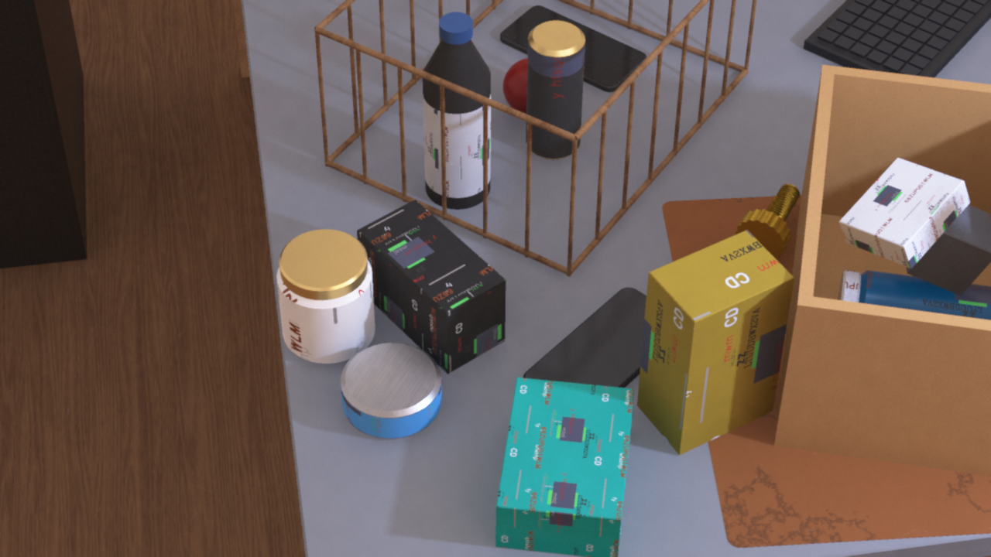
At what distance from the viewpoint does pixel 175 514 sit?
8.371ft

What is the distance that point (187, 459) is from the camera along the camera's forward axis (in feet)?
8.584

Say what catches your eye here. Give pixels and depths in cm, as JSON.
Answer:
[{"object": "box", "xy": [713, 340], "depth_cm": 153.0}]

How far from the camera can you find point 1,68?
102.76 inches

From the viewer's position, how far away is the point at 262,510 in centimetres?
255.6

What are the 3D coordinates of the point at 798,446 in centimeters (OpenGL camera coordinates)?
(25.3, -14.1, -161.8)

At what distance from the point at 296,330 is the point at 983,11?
83.5 cm

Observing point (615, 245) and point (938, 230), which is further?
point (615, 245)

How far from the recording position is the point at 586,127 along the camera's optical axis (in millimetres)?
1654

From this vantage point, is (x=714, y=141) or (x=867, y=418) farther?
(x=714, y=141)

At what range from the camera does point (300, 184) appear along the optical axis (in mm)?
1848

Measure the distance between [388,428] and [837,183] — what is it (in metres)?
0.490

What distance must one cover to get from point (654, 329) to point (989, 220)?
31.4cm

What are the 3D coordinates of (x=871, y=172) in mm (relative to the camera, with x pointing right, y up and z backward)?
(344, 97, -1772)

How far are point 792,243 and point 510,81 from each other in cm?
31.9

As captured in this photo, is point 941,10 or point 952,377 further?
point 941,10

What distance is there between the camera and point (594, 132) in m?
1.903

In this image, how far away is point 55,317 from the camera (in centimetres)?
280.2
